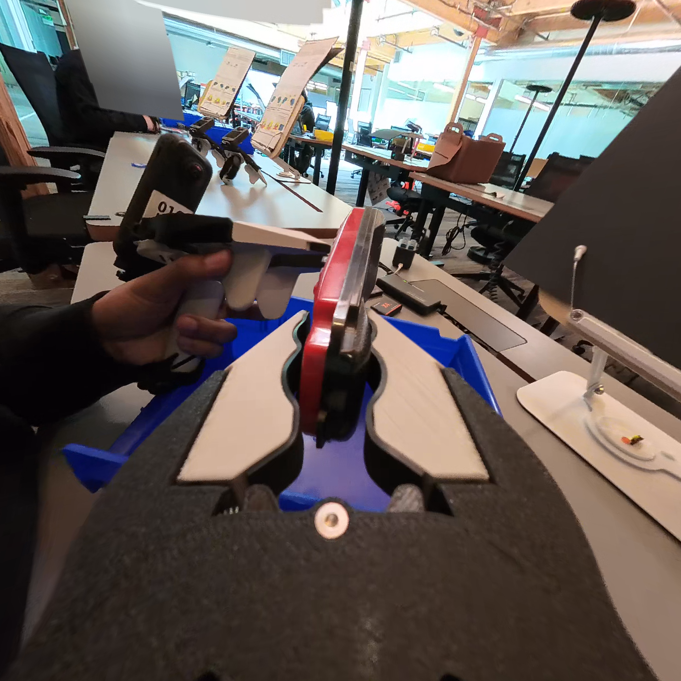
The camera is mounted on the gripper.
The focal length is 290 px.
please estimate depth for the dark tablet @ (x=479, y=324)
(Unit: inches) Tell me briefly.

22.1 inches from the camera.

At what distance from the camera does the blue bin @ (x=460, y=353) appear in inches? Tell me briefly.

Roughly 12.6 inches from the viewpoint.

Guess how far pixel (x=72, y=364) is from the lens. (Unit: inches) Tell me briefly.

It's roughly 8.8 inches from the lens.

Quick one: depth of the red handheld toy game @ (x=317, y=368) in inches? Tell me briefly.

The depth is 3.7 inches.

